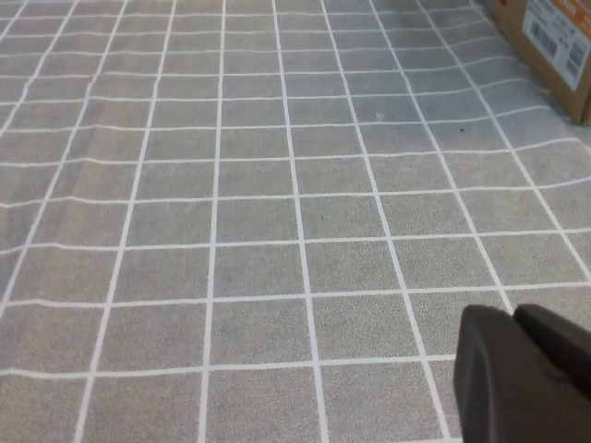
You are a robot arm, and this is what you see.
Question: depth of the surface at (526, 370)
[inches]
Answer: approximately 3.3 inches

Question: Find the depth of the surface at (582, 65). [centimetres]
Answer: approximately 37.4 centimetres

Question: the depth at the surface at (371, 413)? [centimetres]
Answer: approximately 22.9 centimetres

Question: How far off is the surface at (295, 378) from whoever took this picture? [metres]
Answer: approximately 0.241 metres

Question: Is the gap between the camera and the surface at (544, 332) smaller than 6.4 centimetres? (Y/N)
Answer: N

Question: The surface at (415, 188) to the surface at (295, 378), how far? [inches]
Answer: approximately 5.9 inches

